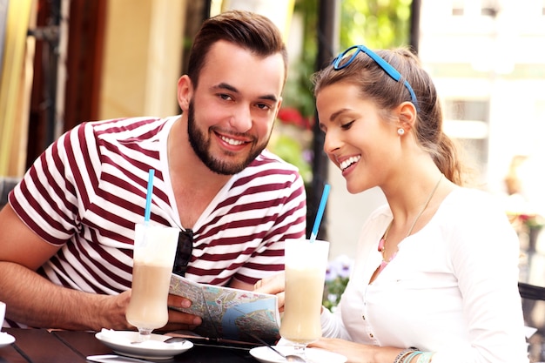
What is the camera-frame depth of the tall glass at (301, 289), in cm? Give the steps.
Edges: (307, 239), (298, 353)
Actual size parallel to the image plane ≈ 28.2 cm
Size in the image = √((307 − 298)² + (353 − 239)²) = 114 px
Focal length ≈ 860 px
Depth = focal length × actual size / size in the image = 860 × 28.2 / 114 = 212.7 cm
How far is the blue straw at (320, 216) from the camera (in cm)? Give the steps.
Edges: (328, 183), (311, 242)
Actual size parallel to the image plane ≈ 15.3 cm
Size in the image = √((328 − 311)² + (242 − 183)²) = 61 px
Depth = focal length × actual size / size in the image = 860 × 15.3 / 61 = 215.7 cm
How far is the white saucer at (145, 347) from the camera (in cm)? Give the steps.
Edges: (94, 335), (192, 347)
Actual size parallel to the image plane ≈ 23.5 cm
Size in the image = √((192 − 94)² + (347 − 335)²) = 99 px
Depth = focal length × actual size / size in the image = 860 × 23.5 / 99 = 204.1 cm
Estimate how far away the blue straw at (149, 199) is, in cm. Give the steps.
Edges: (152, 169), (146, 224)
Actual size parallel to the image plane ≈ 13.9 cm
Size in the image = √((152 − 146)² + (224 − 169)²) = 55 px
Depth = focal length × actual size / size in the image = 860 × 13.9 / 55 = 217.3 cm
